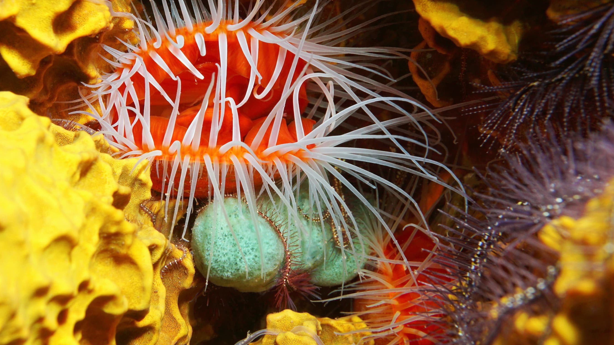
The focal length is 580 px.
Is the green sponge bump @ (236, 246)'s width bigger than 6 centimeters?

no

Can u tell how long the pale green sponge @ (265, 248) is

5.0 centimeters

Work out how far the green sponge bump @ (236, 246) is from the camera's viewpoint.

16.1 centimeters

